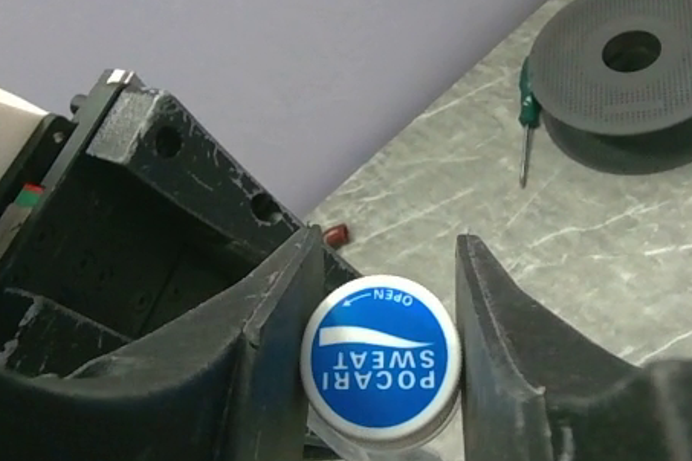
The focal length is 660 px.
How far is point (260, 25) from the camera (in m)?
0.632
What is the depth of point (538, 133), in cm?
69.6
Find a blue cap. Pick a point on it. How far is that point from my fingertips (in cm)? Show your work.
Where the fingertips would meet: pixel (388, 246), depth ≈ 14.9 cm
Blue cap: pixel (381, 341), depth ≈ 11.6 cm
Forward = object depth - fingertip depth = 11.6 - 14.9 = -3.3 cm
Right of the fingertips ≈ 0.0 cm
Down from the fingertips ≈ 1.2 cm
Straight-line distance = √(forward² + right² + down²) = √((-3.3)² + 0.0² + 1.2²) = 3.5 cm
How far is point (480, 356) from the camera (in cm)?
8.7
